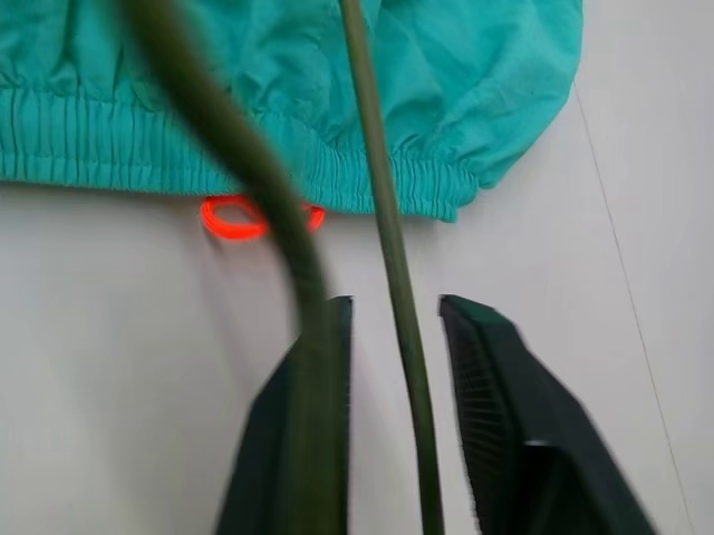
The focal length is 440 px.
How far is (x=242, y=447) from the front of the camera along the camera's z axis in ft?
0.215

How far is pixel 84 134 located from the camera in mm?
118

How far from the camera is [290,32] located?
0.452 feet

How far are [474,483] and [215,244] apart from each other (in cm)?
11.5

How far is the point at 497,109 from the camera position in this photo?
212 millimetres

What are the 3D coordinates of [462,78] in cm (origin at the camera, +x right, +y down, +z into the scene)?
(5.2, -8.9, 20.6)

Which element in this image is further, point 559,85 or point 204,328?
point 559,85

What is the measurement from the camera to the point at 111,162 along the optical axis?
12.2 centimetres

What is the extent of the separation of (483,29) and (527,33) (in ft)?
0.080

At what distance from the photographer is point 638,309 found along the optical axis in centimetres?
33.2

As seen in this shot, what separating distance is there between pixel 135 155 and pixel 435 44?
14.2cm

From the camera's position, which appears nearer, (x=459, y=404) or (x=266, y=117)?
(x=459, y=404)

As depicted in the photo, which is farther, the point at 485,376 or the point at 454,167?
the point at 454,167

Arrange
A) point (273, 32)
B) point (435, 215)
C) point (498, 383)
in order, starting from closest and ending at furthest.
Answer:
point (498, 383), point (273, 32), point (435, 215)

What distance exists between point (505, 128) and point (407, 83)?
63 mm

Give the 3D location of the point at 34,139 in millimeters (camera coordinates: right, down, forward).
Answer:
(-83, -33, 114)

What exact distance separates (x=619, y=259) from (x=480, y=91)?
0.196 metres

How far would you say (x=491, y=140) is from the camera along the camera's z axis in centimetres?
21.0

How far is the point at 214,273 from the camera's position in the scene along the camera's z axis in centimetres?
15.6

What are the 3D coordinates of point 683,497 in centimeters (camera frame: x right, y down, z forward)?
(26.6, 18.5, 34.9)

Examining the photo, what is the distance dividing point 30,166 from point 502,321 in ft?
0.402

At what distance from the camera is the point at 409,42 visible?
0.185 meters

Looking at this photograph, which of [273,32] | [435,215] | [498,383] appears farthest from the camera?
[435,215]
